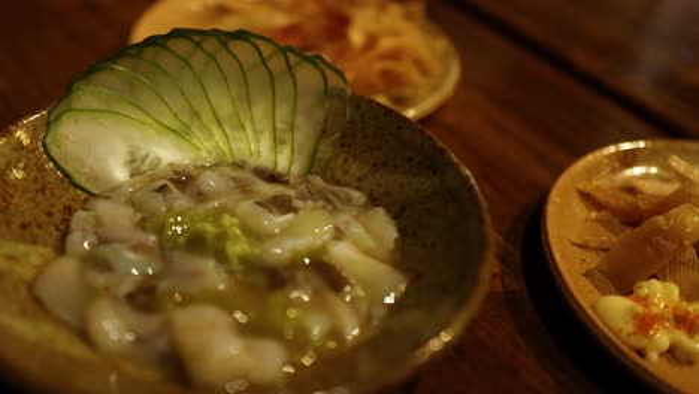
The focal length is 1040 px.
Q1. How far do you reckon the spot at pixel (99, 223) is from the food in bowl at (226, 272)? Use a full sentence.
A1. The spot at pixel (99, 223) and the food in bowl at (226, 272) sit about 0.038 m from each other.

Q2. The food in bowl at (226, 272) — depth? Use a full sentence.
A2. In camera coordinates, the food in bowl at (226, 272) has a depth of 0.258 m.

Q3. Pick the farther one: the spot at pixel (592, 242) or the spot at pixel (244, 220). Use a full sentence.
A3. Between the spot at pixel (592, 242) and the spot at pixel (244, 220), the more distant from the lens is the spot at pixel (592, 242).

